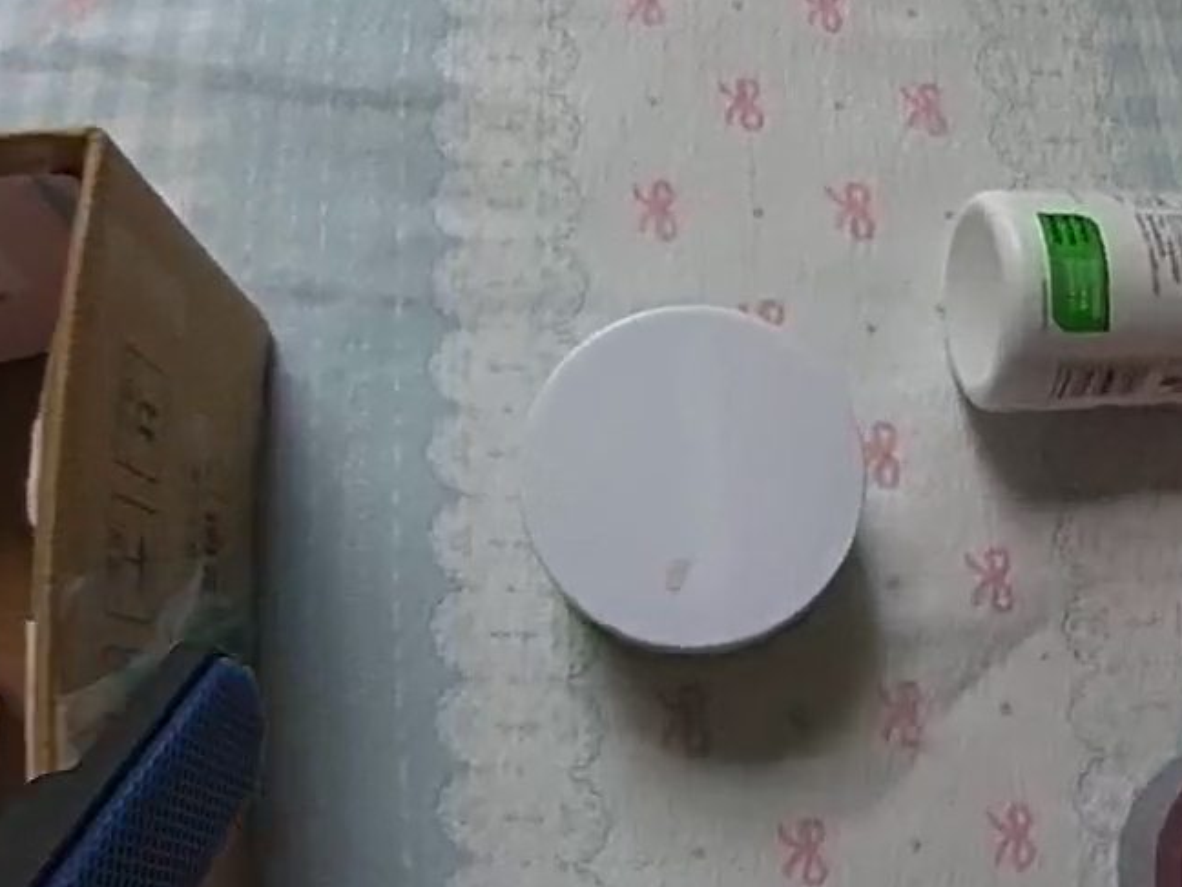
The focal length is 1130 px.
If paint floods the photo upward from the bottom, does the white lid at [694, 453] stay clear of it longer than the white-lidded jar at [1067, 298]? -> No.
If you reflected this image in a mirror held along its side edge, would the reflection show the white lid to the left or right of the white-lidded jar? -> Right.
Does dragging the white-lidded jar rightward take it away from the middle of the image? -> Yes.
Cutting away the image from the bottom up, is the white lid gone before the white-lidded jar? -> Yes.
